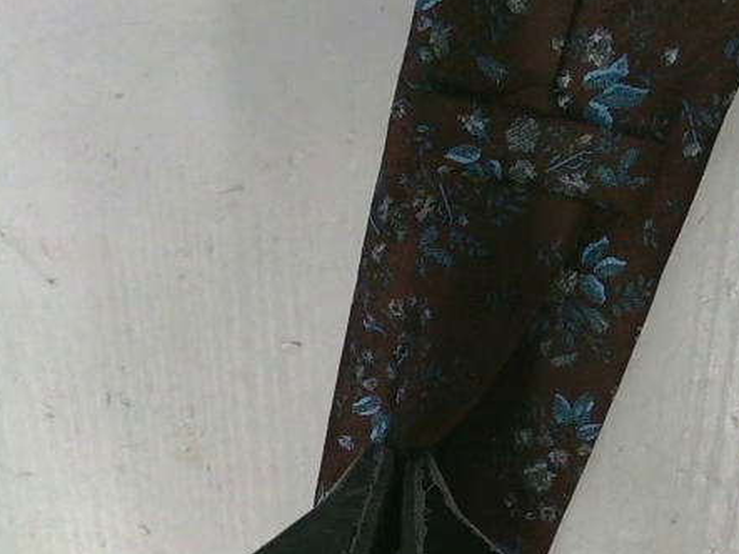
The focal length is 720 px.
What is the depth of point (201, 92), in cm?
16.5
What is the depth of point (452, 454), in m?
0.165
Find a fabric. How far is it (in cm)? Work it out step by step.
Pixel: (573, 72)
Endpoints: (382, 165), (659, 276)
Size in pixels = sqrt((659 - 382)**2 + (276 - 165)**2) = 298 px
Actual size ~ 6.1 cm
Distance = focal length * actual size / size in pixels = 720 * 6.1 / 298 = 14.7 cm
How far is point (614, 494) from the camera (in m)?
0.167
